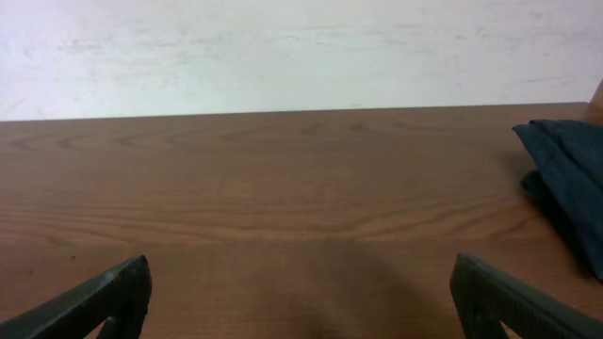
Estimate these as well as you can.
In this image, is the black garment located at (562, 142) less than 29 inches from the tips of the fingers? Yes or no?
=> yes
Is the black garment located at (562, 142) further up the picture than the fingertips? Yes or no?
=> yes
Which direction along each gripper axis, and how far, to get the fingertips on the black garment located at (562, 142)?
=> right by 10.8 inches / down by 1.4 inches / forward by 9.1 inches
